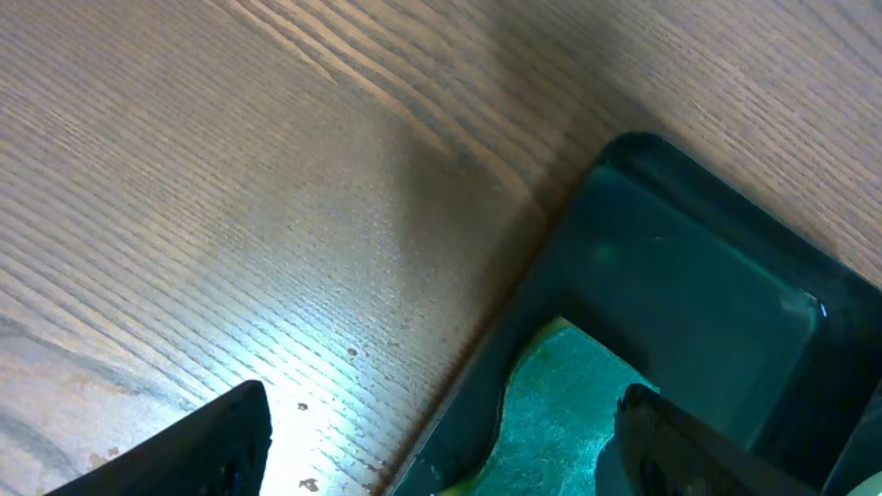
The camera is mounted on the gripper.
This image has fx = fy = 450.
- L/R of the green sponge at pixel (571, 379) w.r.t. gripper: Right
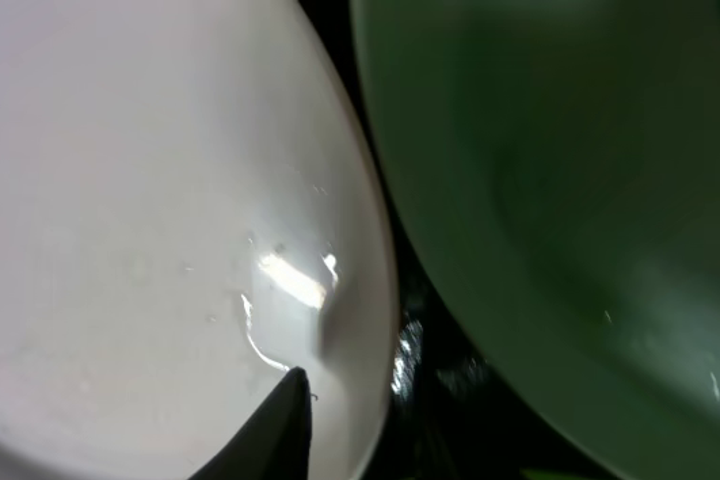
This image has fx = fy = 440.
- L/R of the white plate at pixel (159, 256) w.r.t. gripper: Left
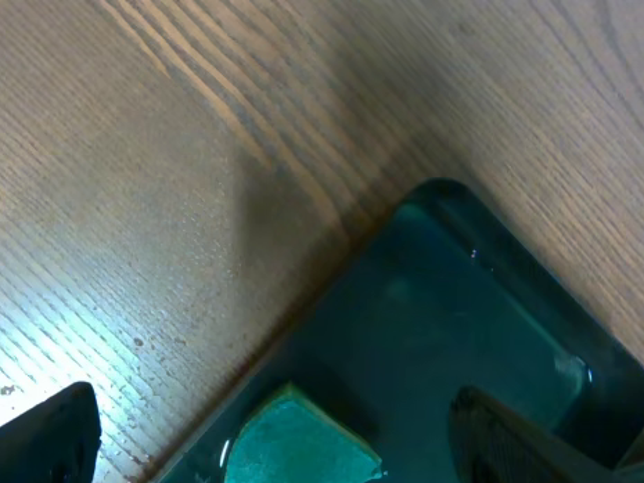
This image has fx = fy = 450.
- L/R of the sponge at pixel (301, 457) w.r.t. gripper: Right
